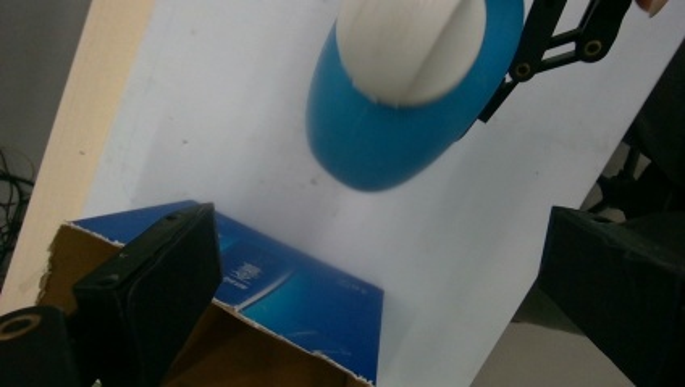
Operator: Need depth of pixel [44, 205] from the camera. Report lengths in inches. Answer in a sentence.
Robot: I'd say 17.9 in.
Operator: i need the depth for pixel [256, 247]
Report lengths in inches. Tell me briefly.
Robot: Looks like 13.9 in.
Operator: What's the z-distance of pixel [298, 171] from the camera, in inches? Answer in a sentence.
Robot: I'd say 15.2 in.
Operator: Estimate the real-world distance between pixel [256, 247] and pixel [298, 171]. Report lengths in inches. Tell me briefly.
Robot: roughly 3.7 in
